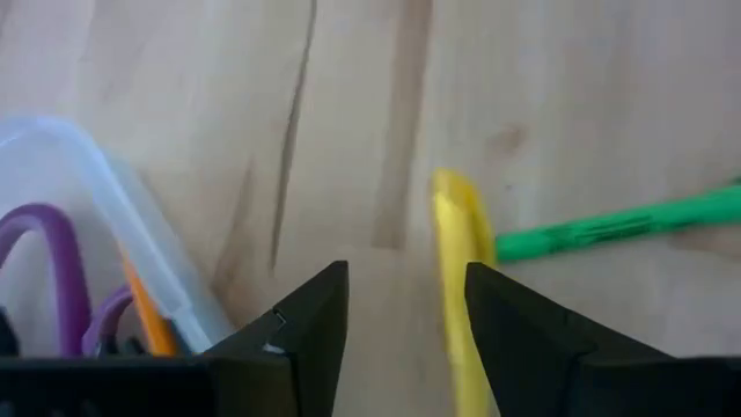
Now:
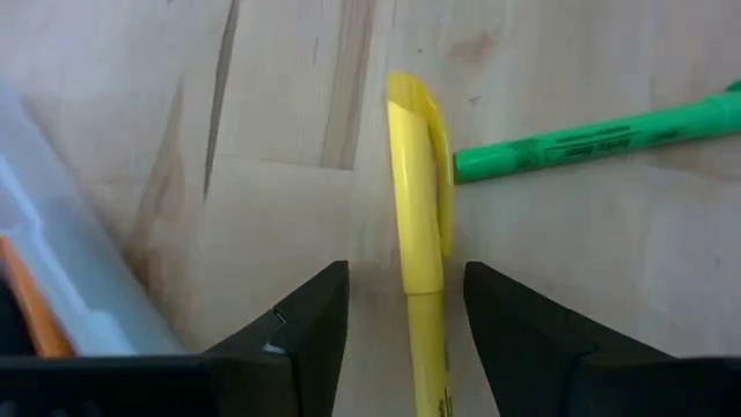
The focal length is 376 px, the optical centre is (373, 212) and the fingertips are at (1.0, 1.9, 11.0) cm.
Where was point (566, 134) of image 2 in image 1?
[595, 224]
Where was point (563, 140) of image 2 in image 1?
[592, 229]
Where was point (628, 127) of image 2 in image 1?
[648, 218]
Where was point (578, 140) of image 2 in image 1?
[605, 229]
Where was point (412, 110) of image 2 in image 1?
[457, 203]
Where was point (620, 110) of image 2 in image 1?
[638, 200]
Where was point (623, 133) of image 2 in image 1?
[644, 223]
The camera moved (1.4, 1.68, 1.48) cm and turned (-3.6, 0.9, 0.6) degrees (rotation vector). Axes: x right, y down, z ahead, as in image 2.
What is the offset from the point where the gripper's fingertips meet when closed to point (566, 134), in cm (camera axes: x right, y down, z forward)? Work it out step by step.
Match in image 1: (595, 224)
Lens distortion: small
Corrected for the turn = (595, 224) rotated by (3.6, -0.9, -0.6) degrees = (587, 198)
Disparity in y = 198 - 134 = 64 px
Pixels from centre = 198 - 212 = -14 px
Depth = (focal length · move down - pixels from centre · move ahead) / disparity = (376 · 1.68 - (-14) · 1.48) / 64 = (631.68 - (-20.72)) / 64 = 652.4 / 64 = 10.2 cm
Right of the camera = (x - centre x) · depth / focal length = (566 - 373) · 10.2 / 376 = 5.2 cm
Down from the camera = (y - centre y) · depth / focal length = (134 - 212) · 10.2 / 376 = -2.1 cm
From the fingertips = (right, down, depth) - fingertips = (5.2, -2.1, 10.2) - (1.0, 1.9, 11.0) = (4.2, -4.0, -0.8) cm
If I closed now, would that point be between the fingertips? no
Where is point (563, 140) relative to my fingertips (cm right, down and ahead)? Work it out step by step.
Match in image 1: (592, 229)
Lens distortion: small
Corrected for the turn = (592, 229) rotated by (3.6, -0.9, -0.6) degrees = (584, 203)
Disparity in y = 203 - 140 = 63 px
Pixels from centre = 203 - 212 = -9 px
Depth = (focal length · move down - pixels from centre · move ahead) / disparity = (376 · 1.68 - (-9) · 1.48) / 63 = (631.68 - (-13.32)) / 63 = 645 / 63 = 10.2 cm
Right of the camera = (x - centre x) · depth / focal length = (563 - 373) · 10.2 / 376 = 5.2 cm
Down from the camera = (y - centre y) · depth / focal length = (140 - 212) · 10.2 / 376 = -2.0 cm
From the fingertips = (right, down, depth) - fingertips = (5.2, -2.0, 10.2) - (1.0, 1.9, 11.0) = (4.2, -3.9, -0.8) cm
If I closed now, would that point be between the fingertips? no
